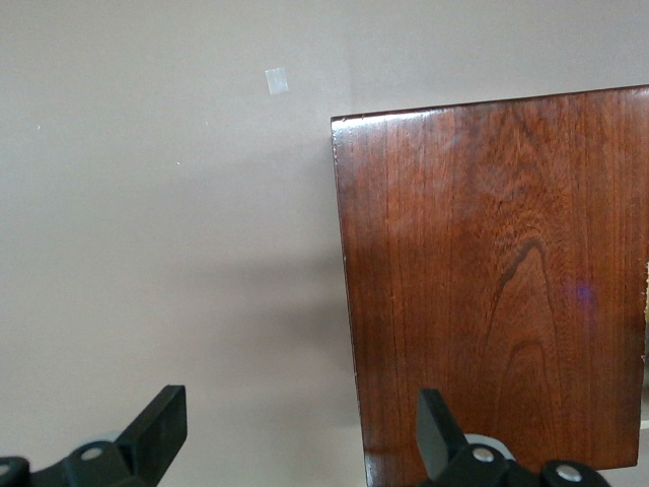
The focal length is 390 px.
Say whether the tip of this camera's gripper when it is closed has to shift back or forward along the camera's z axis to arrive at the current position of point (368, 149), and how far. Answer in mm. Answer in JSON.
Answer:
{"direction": "forward", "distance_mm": 144}

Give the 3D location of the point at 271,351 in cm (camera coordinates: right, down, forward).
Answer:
(-8.1, 15.0, 56.7)

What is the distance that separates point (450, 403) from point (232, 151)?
39.0 centimetres

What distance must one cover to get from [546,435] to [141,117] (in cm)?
58.0

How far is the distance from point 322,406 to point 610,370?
373mm

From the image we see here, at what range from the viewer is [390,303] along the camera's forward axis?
1.094 feet

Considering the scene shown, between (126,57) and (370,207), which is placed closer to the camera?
(370,207)

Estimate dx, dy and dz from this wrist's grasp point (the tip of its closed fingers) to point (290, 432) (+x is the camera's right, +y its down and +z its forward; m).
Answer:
(-0.046, 0.218, 0.428)

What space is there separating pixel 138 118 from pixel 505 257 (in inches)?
18.36

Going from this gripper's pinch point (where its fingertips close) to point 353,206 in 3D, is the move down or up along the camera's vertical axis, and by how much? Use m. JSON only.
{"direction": "up", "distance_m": 0.095}

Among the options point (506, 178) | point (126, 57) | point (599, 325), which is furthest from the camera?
point (126, 57)

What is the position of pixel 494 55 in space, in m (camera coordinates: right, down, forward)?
(0.210, -0.243, 0.492)

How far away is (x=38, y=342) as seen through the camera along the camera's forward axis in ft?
1.85

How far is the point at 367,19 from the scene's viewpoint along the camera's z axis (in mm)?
483

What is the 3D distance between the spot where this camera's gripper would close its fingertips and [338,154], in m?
0.20

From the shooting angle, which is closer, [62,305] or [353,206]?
[353,206]

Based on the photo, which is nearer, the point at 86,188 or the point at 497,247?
the point at 497,247

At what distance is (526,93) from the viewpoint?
1.643ft

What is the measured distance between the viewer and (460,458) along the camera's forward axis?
0.10 metres

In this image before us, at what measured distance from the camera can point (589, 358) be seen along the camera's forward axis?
0.35 metres

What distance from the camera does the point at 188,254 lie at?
54.0cm

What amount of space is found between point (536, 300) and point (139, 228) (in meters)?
0.48

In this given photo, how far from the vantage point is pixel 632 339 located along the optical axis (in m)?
0.34

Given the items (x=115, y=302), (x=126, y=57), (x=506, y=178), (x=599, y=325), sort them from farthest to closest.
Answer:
(x=115, y=302)
(x=126, y=57)
(x=599, y=325)
(x=506, y=178)

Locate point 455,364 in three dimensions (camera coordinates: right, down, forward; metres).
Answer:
(0.113, 0.103, 0.346)

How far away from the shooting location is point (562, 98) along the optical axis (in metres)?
0.30

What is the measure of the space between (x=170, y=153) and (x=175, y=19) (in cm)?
16.3
